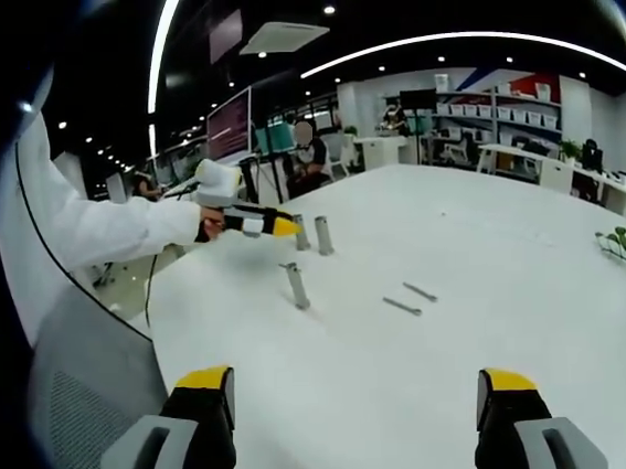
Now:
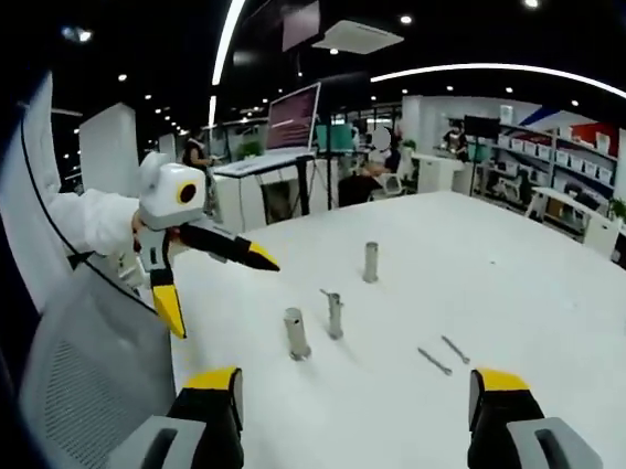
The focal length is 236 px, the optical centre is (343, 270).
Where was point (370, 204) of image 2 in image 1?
[318, 191]
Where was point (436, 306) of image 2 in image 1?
[393, 259]
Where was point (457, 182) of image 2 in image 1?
[403, 157]
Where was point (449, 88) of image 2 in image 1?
[381, 69]
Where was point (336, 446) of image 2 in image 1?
[323, 403]
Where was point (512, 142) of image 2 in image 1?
[452, 108]
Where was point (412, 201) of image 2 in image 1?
[357, 179]
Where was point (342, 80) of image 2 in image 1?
[273, 81]
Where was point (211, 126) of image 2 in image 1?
[154, 156]
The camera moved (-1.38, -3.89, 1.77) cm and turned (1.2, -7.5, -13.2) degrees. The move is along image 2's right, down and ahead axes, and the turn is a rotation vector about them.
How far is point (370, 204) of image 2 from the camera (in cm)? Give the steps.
Match in image 1: (318, 191)
Lens distortion: small
Without the rotation = (318, 191) rotated by (-1.2, 7.5, 13.2) degrees = (367, 196)
Disparity in y = 196 - 204 = -8 px, too small to triangulate
Depth by eye ≈ 77.6 cm
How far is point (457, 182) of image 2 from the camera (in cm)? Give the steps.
Match in image 1: (403, 157)
Lens distortion: too large to triangulate
Depth by eye ≈ 340.3 cm
